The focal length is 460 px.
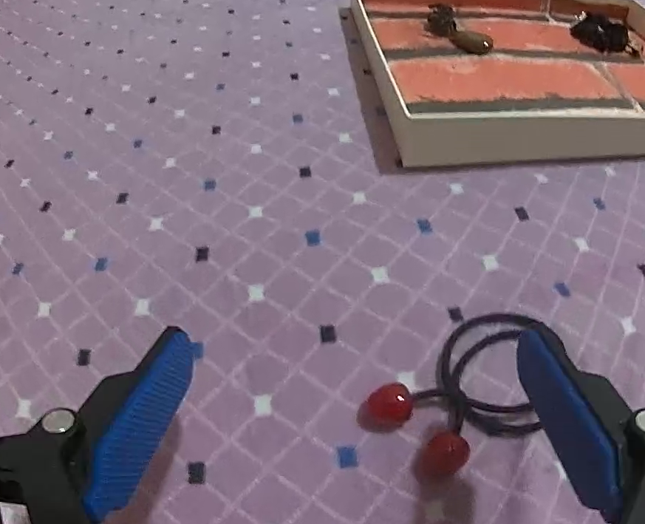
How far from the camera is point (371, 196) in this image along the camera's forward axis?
23.1 cm

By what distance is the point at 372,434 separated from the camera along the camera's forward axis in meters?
0.155

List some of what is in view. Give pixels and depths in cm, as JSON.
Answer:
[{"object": "shallow tray", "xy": [581, 141], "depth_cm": 23.2}, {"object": "brown pendant", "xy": [470, 41], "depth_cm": 32.2}]

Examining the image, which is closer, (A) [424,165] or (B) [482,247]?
(B) [482,247]

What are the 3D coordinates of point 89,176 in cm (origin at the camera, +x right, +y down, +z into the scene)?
(-14.6, -4.9, 25.5)

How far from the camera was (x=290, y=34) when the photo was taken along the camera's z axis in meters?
0.353

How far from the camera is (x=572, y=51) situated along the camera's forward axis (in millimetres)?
333

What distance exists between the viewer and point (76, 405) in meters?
0.162

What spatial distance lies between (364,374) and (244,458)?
55mm

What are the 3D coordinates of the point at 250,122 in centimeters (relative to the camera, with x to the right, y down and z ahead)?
(-4.6, -8.7, 27.7)

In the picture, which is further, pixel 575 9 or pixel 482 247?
pixel 575 9

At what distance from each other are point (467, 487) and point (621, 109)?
29.7cm

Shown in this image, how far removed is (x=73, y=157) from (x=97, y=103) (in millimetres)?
68

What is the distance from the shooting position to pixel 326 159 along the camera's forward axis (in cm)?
25.1

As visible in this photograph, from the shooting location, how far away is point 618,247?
200 millimetres

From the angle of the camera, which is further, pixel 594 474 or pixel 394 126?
pixel 394 126

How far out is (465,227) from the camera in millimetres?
215

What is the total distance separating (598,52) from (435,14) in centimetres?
16.4
